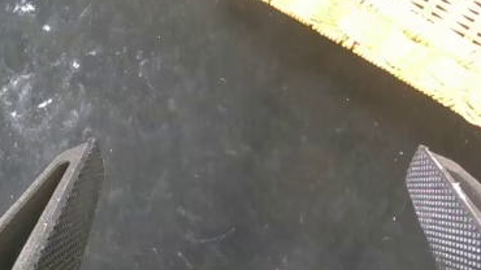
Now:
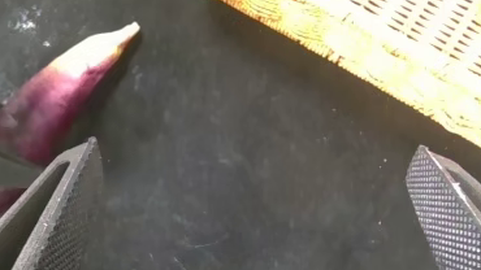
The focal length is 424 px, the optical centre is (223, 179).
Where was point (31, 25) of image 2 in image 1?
[31, 8]
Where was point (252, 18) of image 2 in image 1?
[262, 1]
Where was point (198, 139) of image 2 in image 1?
[204, 129]
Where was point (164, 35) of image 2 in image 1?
[169, 19]
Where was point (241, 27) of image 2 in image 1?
[250, 11]
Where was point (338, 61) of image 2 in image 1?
[353, 47]
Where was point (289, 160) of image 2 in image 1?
[299, 151]
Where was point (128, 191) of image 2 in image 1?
[130, 182]
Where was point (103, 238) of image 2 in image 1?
[105, 230]
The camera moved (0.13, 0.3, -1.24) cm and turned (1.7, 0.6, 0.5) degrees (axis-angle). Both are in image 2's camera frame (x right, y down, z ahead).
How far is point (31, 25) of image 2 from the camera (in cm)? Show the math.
Same point in image 1: (31, 8)
Lens distortion: small
With the camera's turn undone = (31, 8) rotated by (-1.7, -0.6, -0.5) degrees = (26, 23)
Parallax in x = 26 - 31 = -5 px, too small to triangulate
Depth: about 33.1 cm
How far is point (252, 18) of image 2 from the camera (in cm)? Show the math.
Same point in image 1: (262, 1)
Lens distortion: small
With the camera's turn undone = (262, 1) rotated by (-1.7, -0.6, -0.5) degrees = (256, 15)
Parallax in x = 256 - 252 = 4 px, too small to triangulate
Depth: about 30.0 cm
